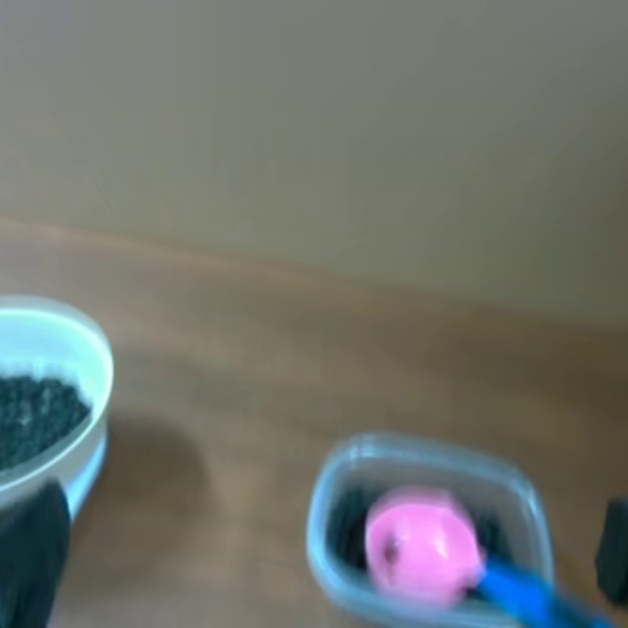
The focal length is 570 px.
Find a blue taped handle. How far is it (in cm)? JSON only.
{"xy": [513, 587], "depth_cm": 33.8}
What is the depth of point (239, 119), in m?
0.584
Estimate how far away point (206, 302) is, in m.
0.622
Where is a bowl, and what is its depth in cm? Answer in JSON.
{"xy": [2, 334], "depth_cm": 43.3}
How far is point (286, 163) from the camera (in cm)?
60.6
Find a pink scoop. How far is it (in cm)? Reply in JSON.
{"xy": [424, 557], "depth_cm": 39.2}
